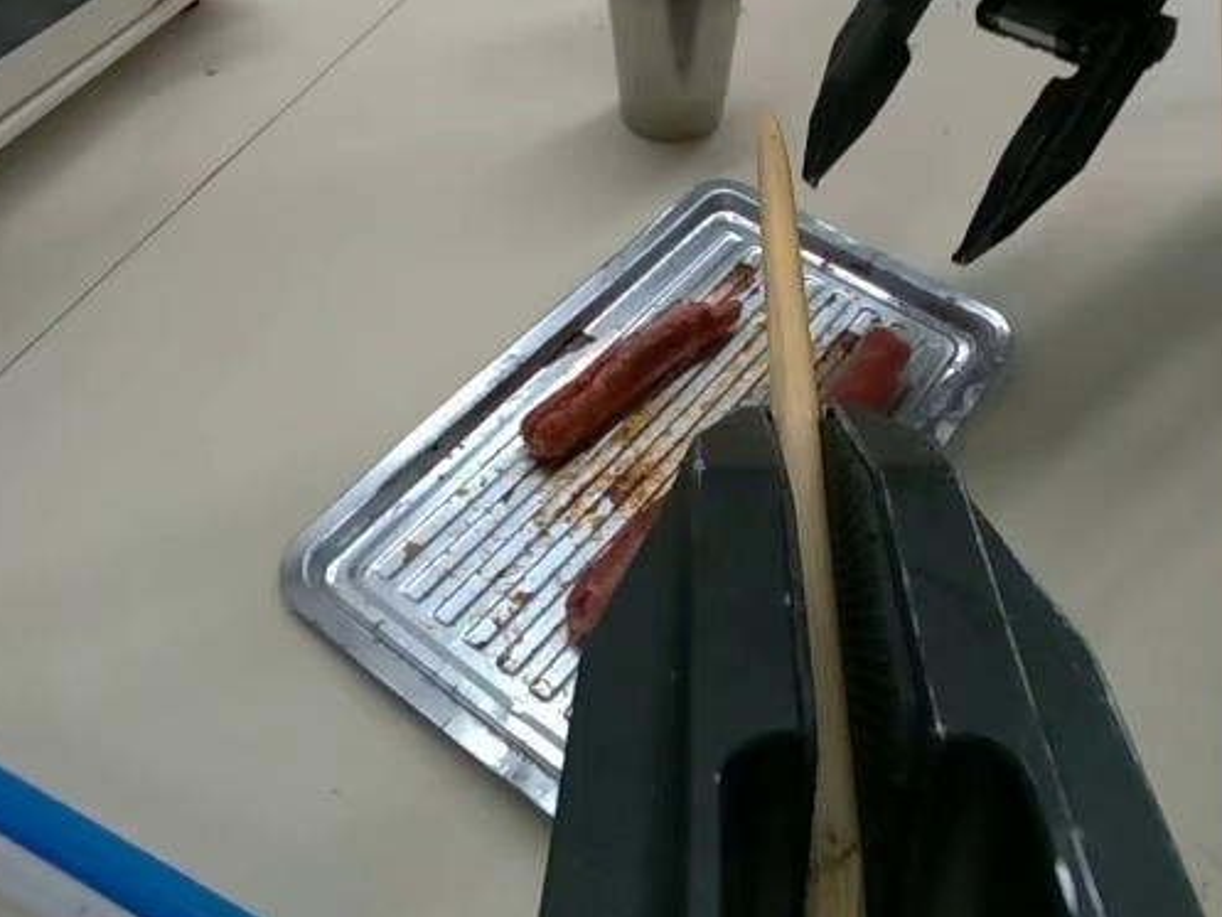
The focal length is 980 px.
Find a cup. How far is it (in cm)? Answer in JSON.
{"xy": [677, 20], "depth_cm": 39.0}
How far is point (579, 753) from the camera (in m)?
0.061
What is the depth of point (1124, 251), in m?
0.390
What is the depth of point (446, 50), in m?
0.471
